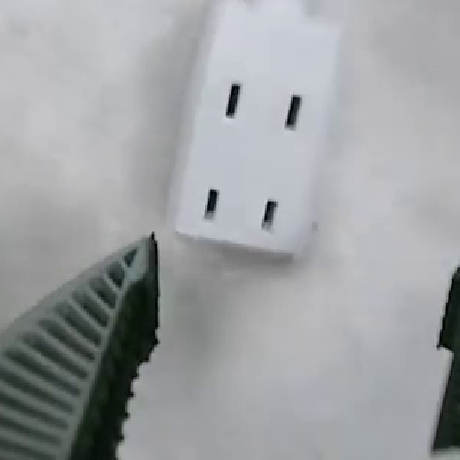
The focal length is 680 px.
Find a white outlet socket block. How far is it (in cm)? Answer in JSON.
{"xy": [263, 89], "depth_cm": 14.8}
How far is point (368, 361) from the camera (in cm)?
17.2
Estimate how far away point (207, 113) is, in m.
0.150
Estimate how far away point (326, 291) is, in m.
0.167
